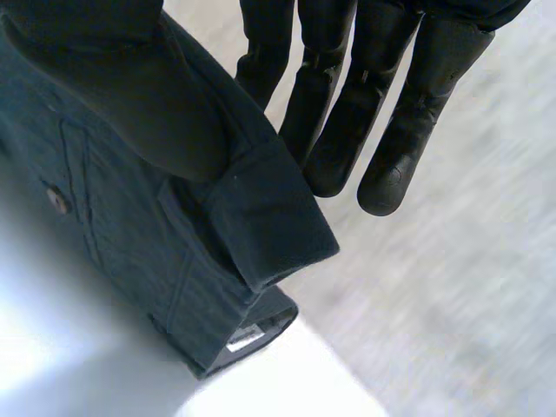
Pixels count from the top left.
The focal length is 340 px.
- What's the depth of the spot at (450, 176) in this frame, in inches? Return JSON.
- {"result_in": 19.4}
- Where along the depth axis is the spot at (449, 152), counting from the camera, in inches? Return JSON.
- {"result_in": 19.5}
- Tell me the distance from the viewpoint to the spot at (541, 16). Measure in inches. Return JSON.
- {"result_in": 18.5}
- How far is the spot at (508, 84) from me, looking through this camera, in inches? Return JSON.
- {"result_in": 18.8}
